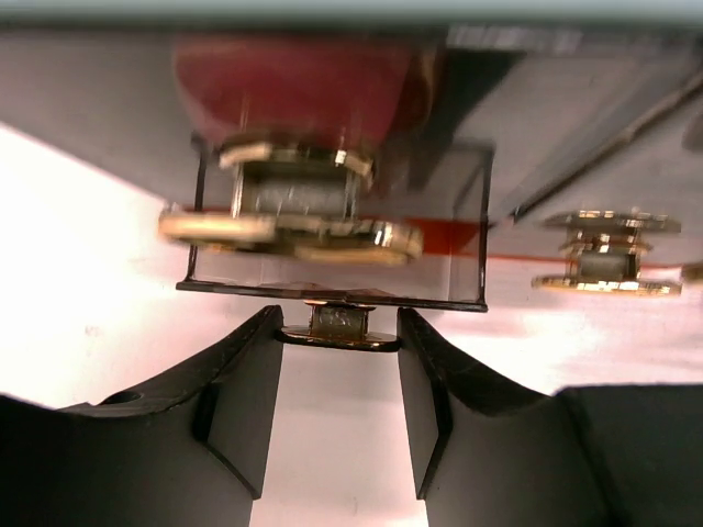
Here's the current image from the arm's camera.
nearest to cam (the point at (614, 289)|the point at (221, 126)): point at (221, 126)
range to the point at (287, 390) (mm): 177
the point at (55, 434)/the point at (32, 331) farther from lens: point at (32, 331)
